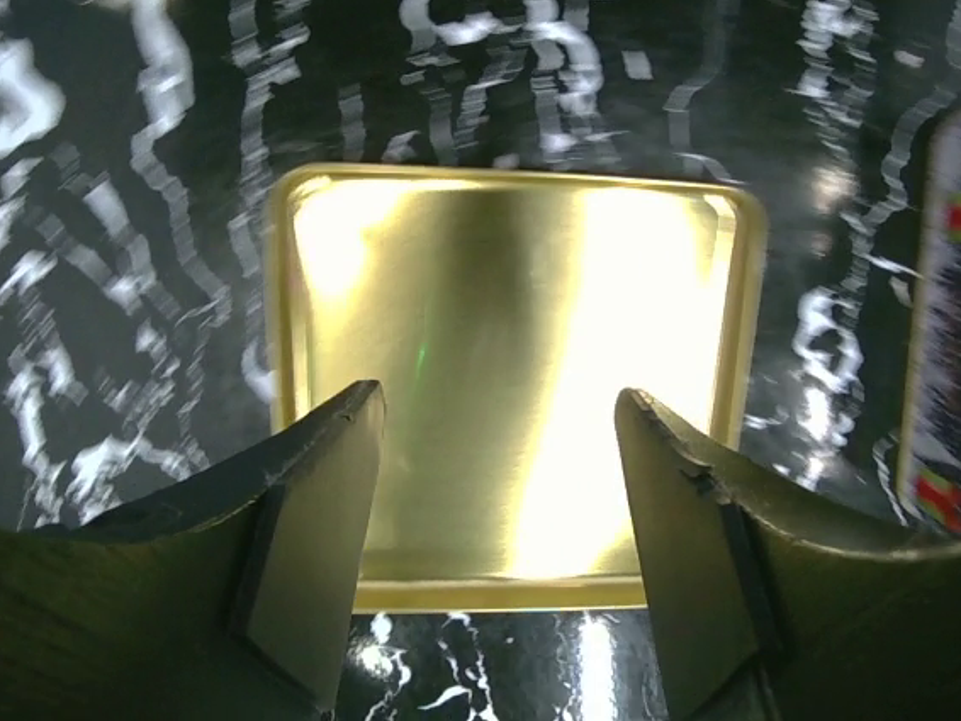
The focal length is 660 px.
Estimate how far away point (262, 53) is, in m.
0.231
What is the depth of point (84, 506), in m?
0.264
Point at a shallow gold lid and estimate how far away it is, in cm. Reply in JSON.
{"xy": [503, 299], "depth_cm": 25.5}
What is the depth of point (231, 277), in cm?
24.8
